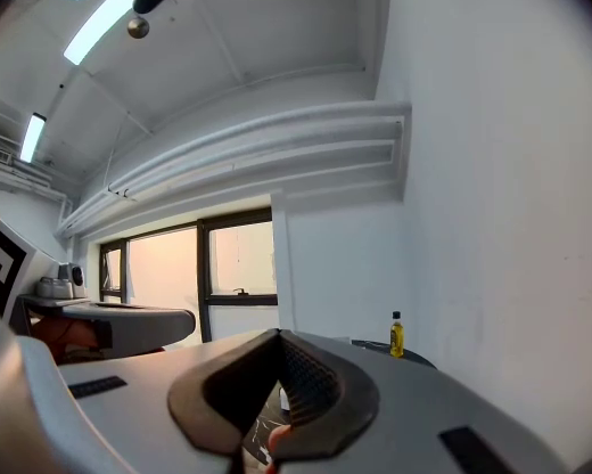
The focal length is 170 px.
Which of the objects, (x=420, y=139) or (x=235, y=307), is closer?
(x=420, y=139)

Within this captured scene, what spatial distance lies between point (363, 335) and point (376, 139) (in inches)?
57.68

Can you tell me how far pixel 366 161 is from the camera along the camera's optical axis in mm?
1378

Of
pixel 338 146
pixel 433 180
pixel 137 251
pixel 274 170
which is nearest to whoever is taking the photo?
pixel 433 180

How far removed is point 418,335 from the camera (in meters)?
1.028

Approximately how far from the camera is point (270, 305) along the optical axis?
155.5 centimetres

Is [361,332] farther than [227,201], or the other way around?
[227,201]

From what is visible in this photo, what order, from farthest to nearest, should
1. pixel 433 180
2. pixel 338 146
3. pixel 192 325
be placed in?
pixel 338 146, pixel 433 180, pixel 192 325

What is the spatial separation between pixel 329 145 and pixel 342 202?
0.456 metres

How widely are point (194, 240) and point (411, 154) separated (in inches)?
88.34

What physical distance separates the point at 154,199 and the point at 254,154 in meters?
1.430

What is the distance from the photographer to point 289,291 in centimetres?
126.3

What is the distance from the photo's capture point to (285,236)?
1346mm

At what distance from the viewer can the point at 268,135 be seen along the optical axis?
3.551 feet

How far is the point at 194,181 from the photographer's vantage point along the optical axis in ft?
4.869

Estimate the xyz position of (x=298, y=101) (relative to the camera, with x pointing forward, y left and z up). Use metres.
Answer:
(1.489, -0.047, 1.345)

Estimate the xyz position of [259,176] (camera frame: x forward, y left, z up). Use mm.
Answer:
(1510, 332, 559)

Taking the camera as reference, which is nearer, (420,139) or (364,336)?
(420,139)

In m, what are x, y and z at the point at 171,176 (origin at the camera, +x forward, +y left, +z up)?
(1.274, 1.093, 0.559)

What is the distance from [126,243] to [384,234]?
138.23 inches

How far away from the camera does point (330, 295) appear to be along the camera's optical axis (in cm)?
123.8

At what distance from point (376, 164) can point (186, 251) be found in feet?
7.271

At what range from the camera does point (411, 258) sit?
1181mm
